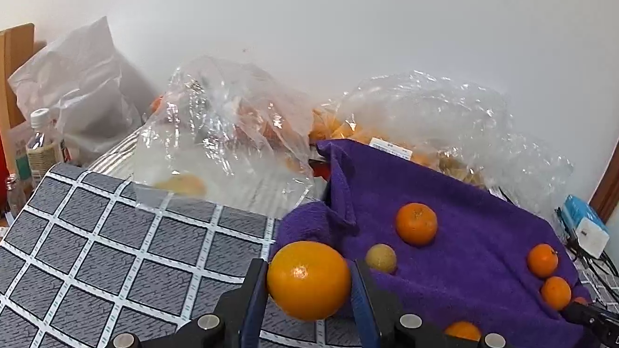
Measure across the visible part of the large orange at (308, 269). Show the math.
True span ≈ 3.2 cm
Endpoints: (308, 241), (308, 321)
Apparent span = 321 − 241 = 80 px
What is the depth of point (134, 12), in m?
0.377
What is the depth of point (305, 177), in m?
0.274
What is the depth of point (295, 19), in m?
0.384
